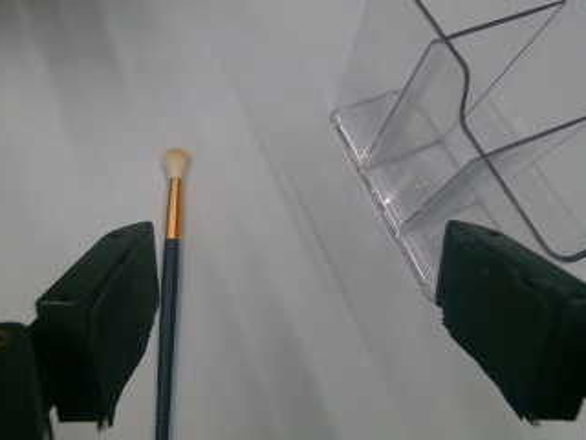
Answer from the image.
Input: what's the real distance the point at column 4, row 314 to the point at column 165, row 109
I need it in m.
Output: Around 0.140 m.
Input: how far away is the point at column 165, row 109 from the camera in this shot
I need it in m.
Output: 0.234 m, roughly.
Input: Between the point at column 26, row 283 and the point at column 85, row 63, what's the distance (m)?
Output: It's about 0.139 m.
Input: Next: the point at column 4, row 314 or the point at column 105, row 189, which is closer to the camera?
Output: That's the point at column 4, row 314.
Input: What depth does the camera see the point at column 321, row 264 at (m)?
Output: That's 0.211 m.
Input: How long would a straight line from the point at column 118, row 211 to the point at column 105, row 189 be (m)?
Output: 0.016 m
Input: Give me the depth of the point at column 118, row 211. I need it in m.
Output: Looks like 0.207 m.
